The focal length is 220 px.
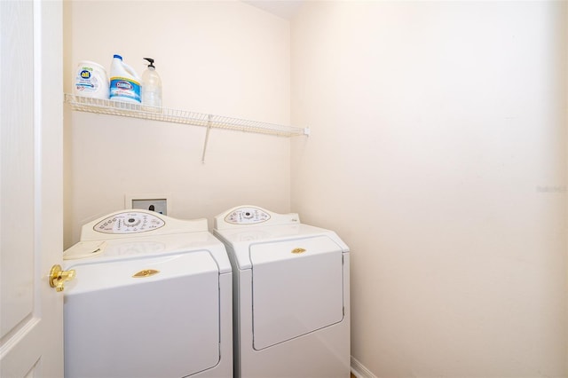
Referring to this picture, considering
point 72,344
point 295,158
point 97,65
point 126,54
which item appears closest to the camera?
point 72,344

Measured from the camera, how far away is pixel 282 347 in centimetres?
122

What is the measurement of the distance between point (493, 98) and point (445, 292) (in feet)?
3.05

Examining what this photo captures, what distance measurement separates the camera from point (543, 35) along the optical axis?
845 mm

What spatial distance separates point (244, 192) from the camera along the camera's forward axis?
206cm

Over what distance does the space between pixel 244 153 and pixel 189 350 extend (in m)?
1.48

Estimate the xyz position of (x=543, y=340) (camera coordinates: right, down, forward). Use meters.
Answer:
(1.00, 0.58, 0.87)

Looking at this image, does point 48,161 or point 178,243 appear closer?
point 48,161

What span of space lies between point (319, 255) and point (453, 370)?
0.84m

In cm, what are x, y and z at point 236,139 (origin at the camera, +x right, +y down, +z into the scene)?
(-43, -44, 202)

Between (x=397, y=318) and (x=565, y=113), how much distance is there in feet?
4.07

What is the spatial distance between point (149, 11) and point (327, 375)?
9.09 ft

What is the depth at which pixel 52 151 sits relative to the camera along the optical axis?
747 millimetres

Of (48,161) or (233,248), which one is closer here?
(48,161)

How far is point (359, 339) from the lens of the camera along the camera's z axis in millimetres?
1592

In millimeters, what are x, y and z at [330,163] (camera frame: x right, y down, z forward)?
(374, -203, 1801)

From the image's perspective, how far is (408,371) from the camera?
1300 millimetres

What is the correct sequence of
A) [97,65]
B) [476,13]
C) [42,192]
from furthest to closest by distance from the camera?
[97,65], [476,13], [42,192]

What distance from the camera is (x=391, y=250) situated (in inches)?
54.4

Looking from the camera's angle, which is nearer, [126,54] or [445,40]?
[445,40]

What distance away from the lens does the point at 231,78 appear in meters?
1.98

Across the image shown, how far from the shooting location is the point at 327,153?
6.01 feet

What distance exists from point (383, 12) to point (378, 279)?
1.68m
